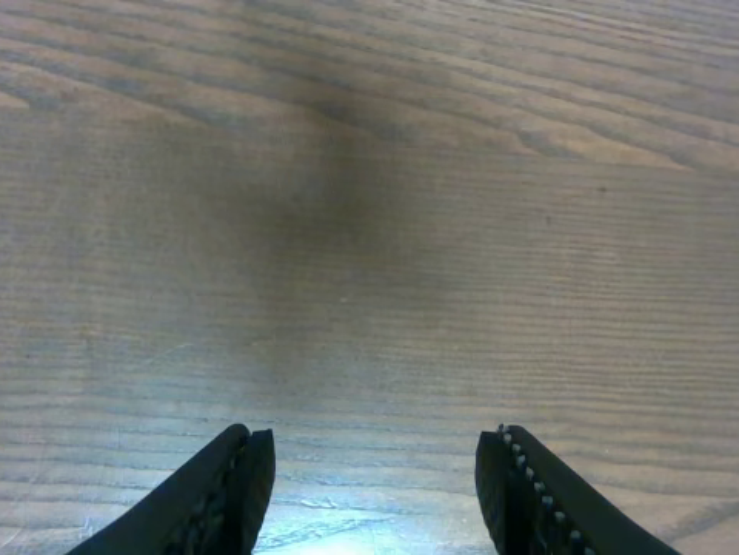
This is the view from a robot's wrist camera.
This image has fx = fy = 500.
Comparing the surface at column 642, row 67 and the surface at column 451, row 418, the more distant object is the surface at column 642, row 67.
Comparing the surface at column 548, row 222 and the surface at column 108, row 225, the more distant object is the surface at column 548, row 222.
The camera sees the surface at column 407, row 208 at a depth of 25.1 cm.
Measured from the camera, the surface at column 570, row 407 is 24.6 cm away.
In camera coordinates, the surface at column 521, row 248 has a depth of 25.7 cm.
